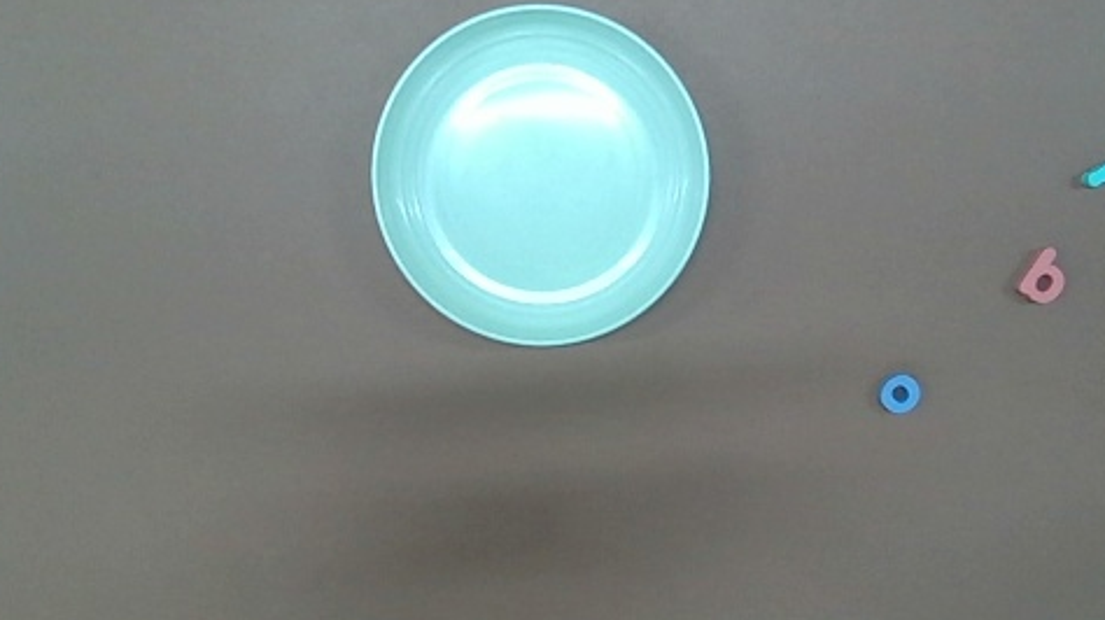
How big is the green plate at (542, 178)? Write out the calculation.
Actual size: about 19.6 cm
Opposite edges: (540, 5), (540, 346)
Apparent size = 346 - 5 = 341 px
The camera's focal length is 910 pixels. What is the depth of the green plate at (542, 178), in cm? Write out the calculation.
Distance from the camera = focal length * actual size / apparent size = 910 * 19.6 / 341 = 52.3 cm
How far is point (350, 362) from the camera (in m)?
0.567
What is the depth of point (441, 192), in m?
0.542
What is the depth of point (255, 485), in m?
0.579
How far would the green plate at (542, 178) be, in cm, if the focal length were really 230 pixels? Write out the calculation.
Distance from the camera = focal length * actual size / apparent size = 230 * 19.6 / 341 = 13.2 cm
